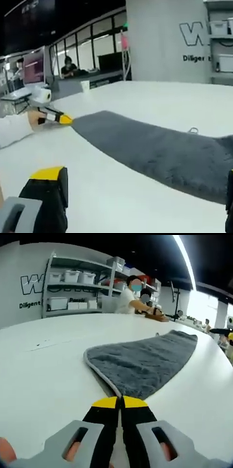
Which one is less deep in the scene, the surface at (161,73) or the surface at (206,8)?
The surface at (206,8).

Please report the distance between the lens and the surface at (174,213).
0.17 m.

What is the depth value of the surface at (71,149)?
0.40 m.

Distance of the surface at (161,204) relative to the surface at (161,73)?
2.90 m.

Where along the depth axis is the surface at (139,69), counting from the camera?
3.03 m.

